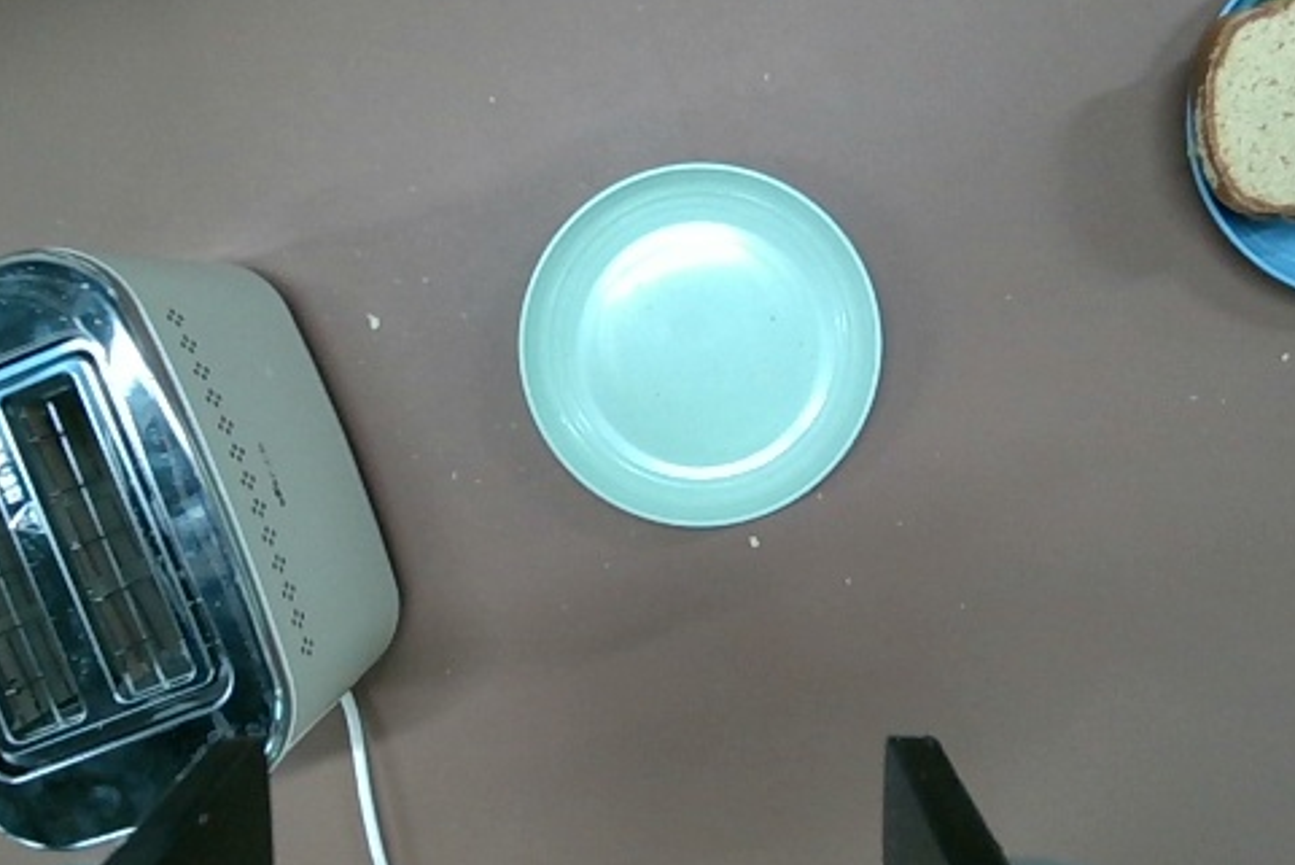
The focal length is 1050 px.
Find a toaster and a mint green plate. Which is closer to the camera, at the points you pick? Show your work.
Toaster: at (114, 526), depth: about 44.1 cm
Mint green plate: at (701, 332), depth: about 58.7 cm
Comparison: 44.1 < 58.7
Answer: toaster
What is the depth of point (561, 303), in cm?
58.4
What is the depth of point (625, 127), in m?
0.59
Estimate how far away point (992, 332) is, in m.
0.58
